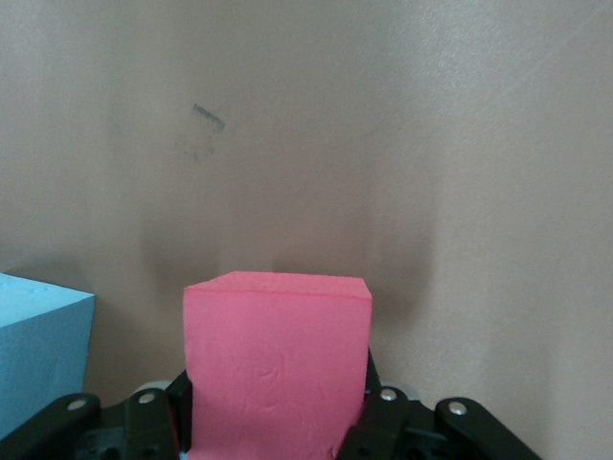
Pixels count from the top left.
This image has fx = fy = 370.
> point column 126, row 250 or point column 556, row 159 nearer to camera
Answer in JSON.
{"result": "point column 556, row 159"}
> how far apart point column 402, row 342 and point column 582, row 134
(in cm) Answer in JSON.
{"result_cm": 12.2}
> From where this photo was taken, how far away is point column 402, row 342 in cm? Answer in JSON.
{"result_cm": 17.8}
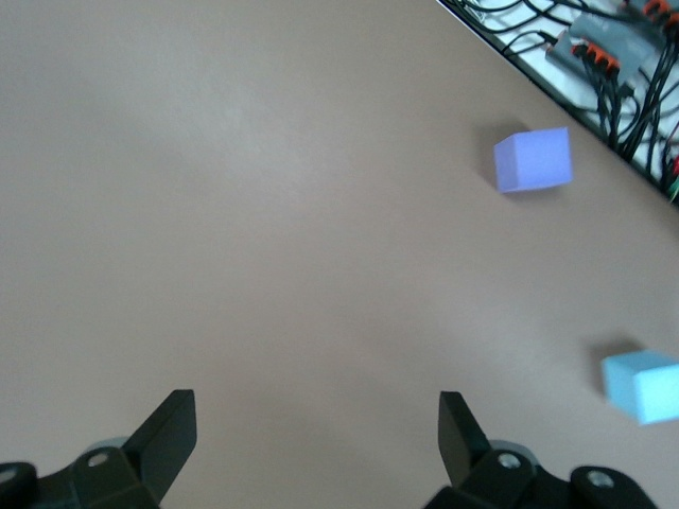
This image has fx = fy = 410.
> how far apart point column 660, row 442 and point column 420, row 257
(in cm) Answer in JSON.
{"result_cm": 40.4}
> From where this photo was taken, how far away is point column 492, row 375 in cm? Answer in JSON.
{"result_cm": 52.9}
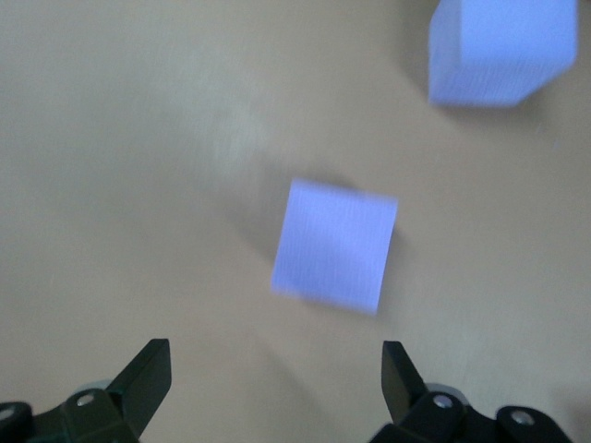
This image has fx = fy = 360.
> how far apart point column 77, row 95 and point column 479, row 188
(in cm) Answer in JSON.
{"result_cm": 30.7}
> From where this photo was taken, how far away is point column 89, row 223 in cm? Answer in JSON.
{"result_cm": 26.9}
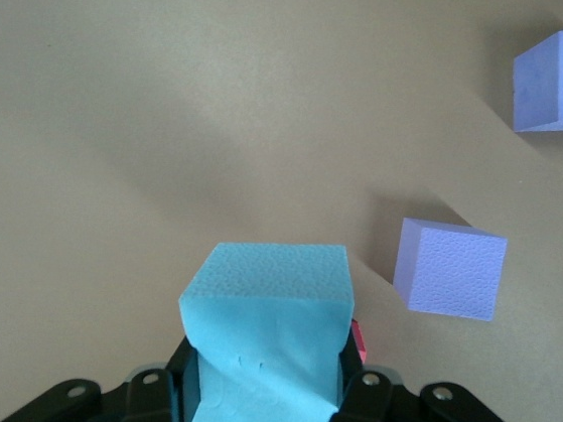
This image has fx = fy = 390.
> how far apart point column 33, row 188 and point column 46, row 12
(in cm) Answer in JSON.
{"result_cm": 15.2}
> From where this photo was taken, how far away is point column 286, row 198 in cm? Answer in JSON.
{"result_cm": 33.5}
